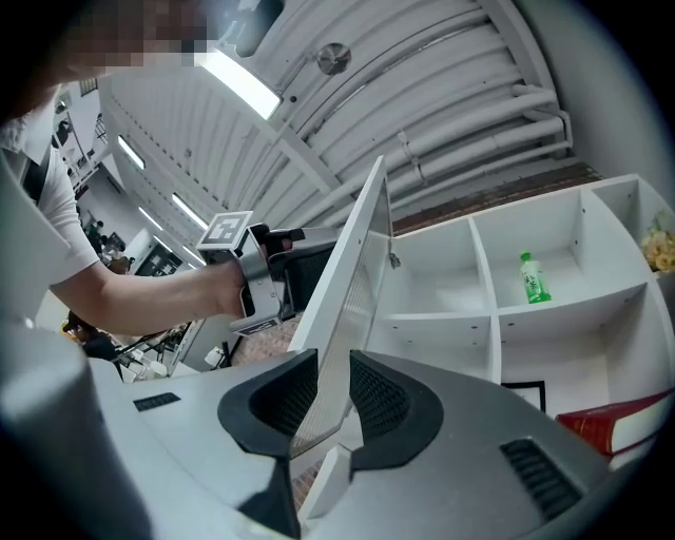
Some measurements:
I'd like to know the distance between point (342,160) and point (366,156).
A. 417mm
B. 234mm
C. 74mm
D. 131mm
B.
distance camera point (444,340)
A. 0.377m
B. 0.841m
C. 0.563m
A.
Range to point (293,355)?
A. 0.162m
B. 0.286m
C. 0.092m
C.
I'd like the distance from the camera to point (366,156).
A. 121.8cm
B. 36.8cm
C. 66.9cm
A.
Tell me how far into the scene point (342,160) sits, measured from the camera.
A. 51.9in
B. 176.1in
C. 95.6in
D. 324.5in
A.
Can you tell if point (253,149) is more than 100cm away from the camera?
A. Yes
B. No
A.
